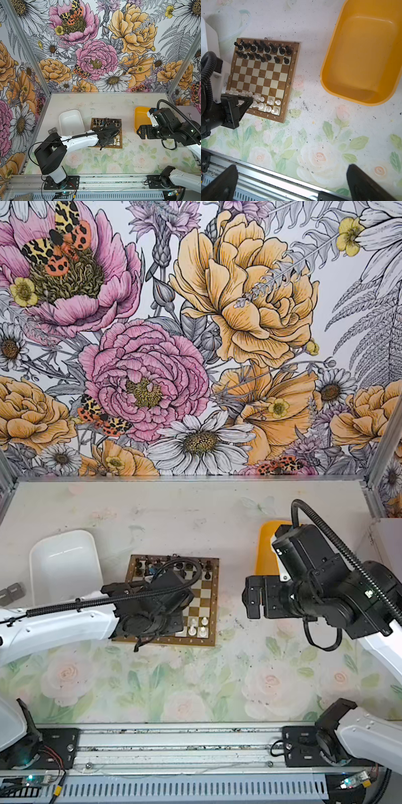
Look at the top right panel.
Give me the in-plane correction for aiming the gripper at the yellow tray at [369, 52]. In centimeters, please. Use signs: + is left and up.
Answer:
(-21.6, 7.2)
tcp to the yellow tray at [369, 52] along the approach axis, how far
In centimeters, please.
Answer:
27.5
